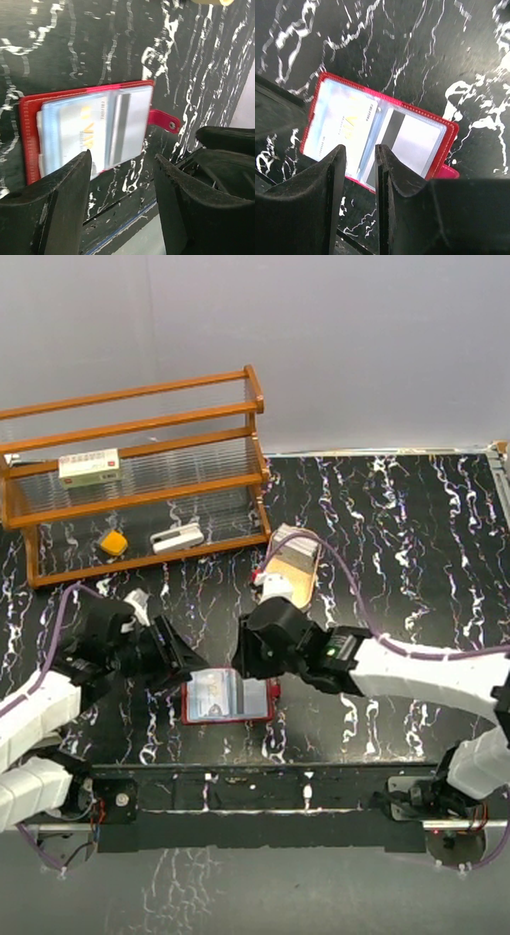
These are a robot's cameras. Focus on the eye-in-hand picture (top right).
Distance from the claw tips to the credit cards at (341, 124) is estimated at 9.3cm.
